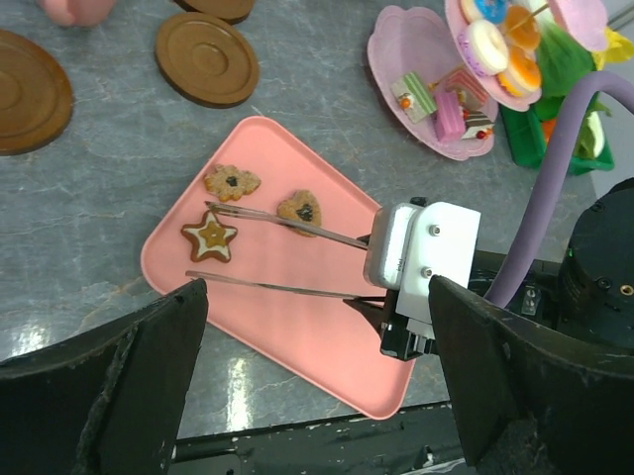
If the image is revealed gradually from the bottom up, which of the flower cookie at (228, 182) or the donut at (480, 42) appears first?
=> the flower cookie
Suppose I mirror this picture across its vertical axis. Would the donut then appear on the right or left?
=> left
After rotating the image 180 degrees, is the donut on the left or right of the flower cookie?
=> left
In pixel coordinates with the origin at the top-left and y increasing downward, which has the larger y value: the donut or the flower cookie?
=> the flower cookie
